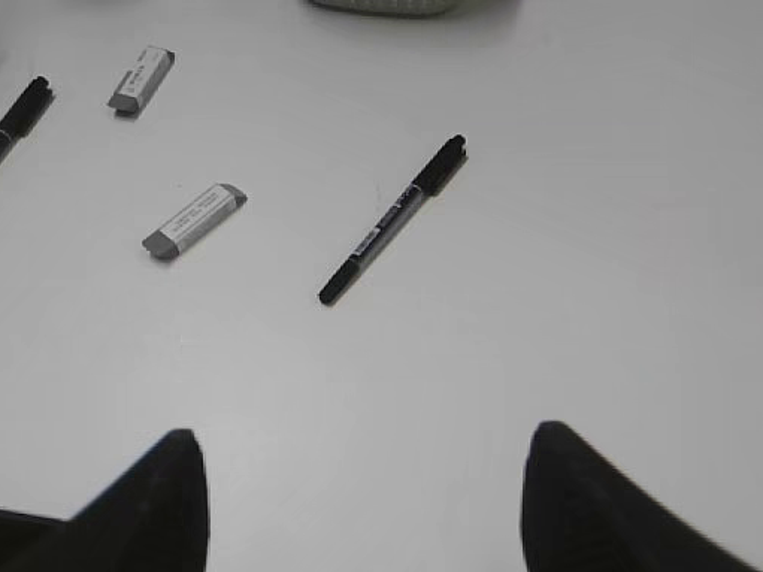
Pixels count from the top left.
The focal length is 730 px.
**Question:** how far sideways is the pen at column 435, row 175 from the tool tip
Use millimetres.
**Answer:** 44 right

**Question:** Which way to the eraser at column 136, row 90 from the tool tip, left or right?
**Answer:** left

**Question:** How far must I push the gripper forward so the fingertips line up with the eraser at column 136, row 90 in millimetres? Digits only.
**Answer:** 382

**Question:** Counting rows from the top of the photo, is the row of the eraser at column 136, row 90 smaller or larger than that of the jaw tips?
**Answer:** Smaller.

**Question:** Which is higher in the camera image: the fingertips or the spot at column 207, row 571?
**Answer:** The fingertips.

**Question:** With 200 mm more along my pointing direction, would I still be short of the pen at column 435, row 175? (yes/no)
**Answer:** Yes.

